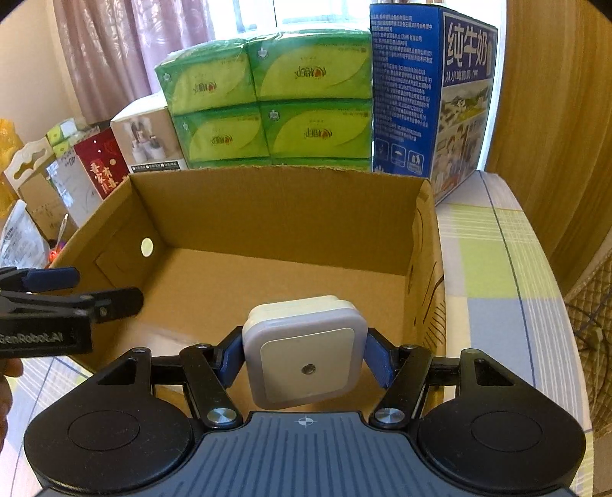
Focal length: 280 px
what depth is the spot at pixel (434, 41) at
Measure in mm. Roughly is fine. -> 191 millimeters
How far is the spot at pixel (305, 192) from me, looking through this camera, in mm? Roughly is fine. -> 251 millimeters
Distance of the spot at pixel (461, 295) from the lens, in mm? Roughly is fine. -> 277 millimeters
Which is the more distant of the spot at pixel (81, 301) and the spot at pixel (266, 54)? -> the spot at pixel (266, 54)
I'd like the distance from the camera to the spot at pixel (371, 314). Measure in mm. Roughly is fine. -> 277 millimeters
